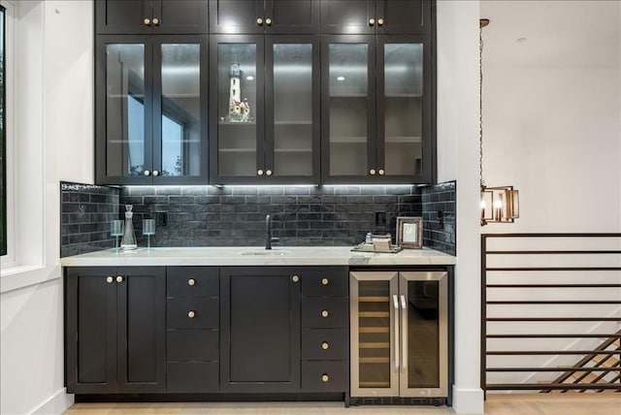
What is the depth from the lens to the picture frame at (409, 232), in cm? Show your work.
Opposite edges: (409, 216), (409, 248)
True size across the view ≈ 23.7 cm
Size in the image = 248 - 216 = 32 px
Focal length ≈ 400 px
Distance = focal length * true size / size in the image = 400 * 23.7 / 32 = 296.2 cm
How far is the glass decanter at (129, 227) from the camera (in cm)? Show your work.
Opposite edges: (128, 204), (128, 250)
True size across the view ≈ 33.2 cm
Size in the image = 250 - 204 = 46 px
Distance = focal length * true size / size in the image = 400 * 33.2 / 46 = 288.7 cm
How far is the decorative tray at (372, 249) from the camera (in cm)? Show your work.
Opposite edges: (352, 247), (402, 249)
True size across the view ≈ 34.7 cm
Size in the image = sqrt((402 - 352)^2 + (249 - 247)^2) = 50 px
Distance = focal length * true size / size in the image = 400 * 34.7 / 50 = 277.6 cm
